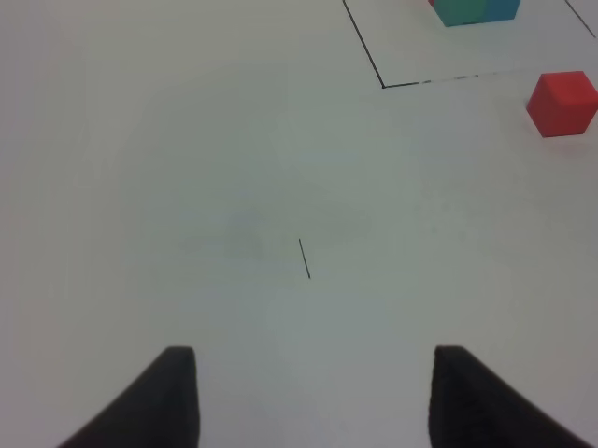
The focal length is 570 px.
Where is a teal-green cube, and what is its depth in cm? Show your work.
Position in the image: (453, 13)
Endpoints: (437, 13), (484, 13)
Apparent size = 484 - 437 = 47 px
Real size ~ 4.8 cm
Distance from the camera = focal length * real size / apparent size = 570 * 4.8 / 47 = 58.2 cm
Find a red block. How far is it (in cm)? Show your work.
Position in the image: (563, 103)
Endpoints: (560, 73), (564, 135)
Apparent size = sqrt((564 - 560)**2 + (135 - 73)**2) = 62 px
Real size ~ 5.3 cm
Distance from the camera = focal length * real size / apparent size = 570 * 5.3 / 62 = 48.7 cm
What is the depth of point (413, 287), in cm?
40.5
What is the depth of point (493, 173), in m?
0.470
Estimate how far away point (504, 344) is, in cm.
37.9
